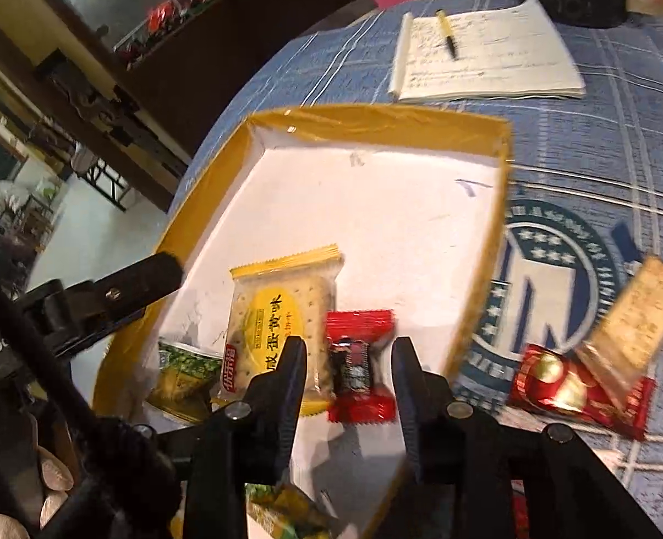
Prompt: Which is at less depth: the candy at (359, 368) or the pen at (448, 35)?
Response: The candy

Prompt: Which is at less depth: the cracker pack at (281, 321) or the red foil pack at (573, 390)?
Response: The red foil pack

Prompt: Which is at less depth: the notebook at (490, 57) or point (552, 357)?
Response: Point (552, 357)

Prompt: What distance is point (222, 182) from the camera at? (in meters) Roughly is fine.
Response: ~0.28 meters

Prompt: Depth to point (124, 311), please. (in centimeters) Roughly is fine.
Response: ~12 centimeters

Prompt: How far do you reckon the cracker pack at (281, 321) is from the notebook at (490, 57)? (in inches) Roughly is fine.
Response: ~12 inches

